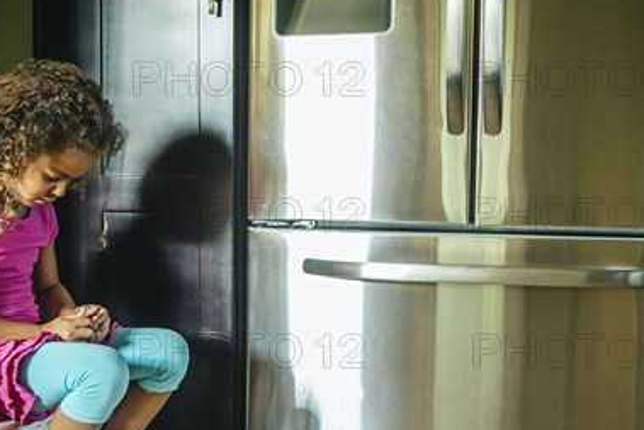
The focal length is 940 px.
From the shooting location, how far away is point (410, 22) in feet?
5.78

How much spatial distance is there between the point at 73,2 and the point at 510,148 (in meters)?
0.99

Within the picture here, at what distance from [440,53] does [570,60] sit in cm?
23

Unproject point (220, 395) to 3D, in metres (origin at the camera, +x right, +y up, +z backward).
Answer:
(-0.22, -0.39, -2.00)

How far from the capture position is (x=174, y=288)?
2.01m

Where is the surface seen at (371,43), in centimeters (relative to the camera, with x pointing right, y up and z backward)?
(9, 32, -178)

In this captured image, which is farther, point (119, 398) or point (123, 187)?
point (123, 187)

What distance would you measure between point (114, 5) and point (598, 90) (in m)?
1.01

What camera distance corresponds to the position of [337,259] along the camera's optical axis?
70.8 inches

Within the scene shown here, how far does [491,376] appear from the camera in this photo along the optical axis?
173cm

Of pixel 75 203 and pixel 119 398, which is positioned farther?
pixel 75 203

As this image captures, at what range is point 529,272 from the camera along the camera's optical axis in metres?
1.69

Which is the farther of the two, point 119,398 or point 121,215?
point 121,215

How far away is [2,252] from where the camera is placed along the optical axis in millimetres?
1642

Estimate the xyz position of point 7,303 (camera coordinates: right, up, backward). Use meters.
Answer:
(-0.57, -0.16, -1.68)

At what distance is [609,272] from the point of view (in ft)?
5.47

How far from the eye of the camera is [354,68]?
1.79 meters

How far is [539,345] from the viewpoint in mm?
1713

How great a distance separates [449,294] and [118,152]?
737 millimetres

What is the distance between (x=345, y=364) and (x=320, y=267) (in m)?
0.19

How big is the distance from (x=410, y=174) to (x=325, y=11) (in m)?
0.37
